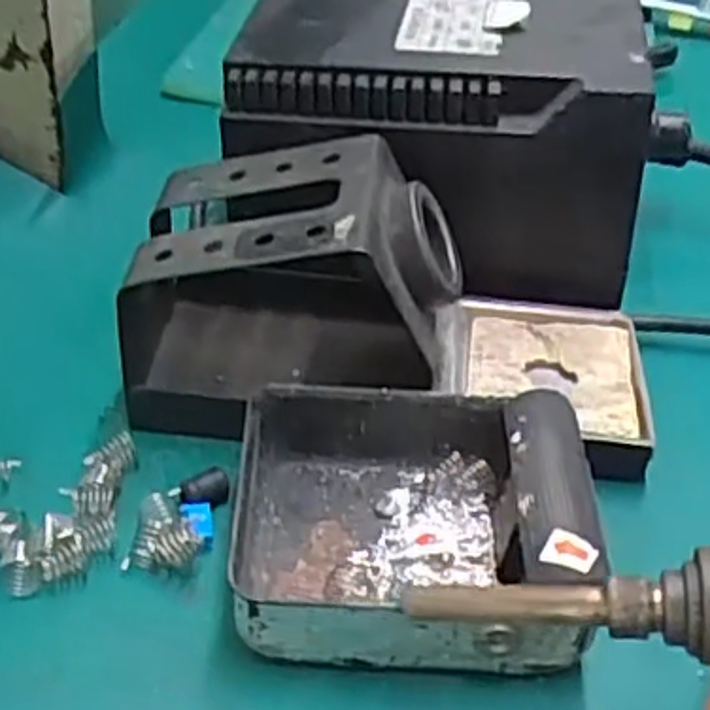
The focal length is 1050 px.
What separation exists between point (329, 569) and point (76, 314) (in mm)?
148

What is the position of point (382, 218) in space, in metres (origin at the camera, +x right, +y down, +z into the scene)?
(0.008, -0.039, 0.301)

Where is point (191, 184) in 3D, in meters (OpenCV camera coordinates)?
(-0.051, -0.053, 0.333)

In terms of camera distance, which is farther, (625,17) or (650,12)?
(650,12)

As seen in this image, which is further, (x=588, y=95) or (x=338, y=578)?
(x=588, y=95)

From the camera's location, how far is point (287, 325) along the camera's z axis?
374 mm

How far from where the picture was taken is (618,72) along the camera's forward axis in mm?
336

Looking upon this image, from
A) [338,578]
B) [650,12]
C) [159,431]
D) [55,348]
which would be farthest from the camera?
[650,12]

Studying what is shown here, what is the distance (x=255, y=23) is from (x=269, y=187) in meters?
0.083

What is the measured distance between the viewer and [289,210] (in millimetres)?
308

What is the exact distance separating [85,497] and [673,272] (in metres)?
0.255

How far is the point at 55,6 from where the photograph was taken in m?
0.384

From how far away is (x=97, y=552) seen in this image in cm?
28.5

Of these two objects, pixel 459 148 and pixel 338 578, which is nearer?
pixel 338 578

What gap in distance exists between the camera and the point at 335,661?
260mm

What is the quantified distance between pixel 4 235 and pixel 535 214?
0.631ft

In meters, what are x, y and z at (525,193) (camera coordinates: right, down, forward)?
(0.057, -0.054, 0.357)

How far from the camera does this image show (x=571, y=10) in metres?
0.373

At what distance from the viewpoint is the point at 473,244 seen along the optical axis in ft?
1.211

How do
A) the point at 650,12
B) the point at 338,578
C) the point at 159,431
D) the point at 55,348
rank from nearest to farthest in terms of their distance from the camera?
the point at 338,578, the point at 159,431, the point at 55,348, the point at 650,12

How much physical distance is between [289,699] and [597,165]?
196mm

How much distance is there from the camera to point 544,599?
0.715 feet

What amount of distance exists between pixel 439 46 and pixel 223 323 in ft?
0.387
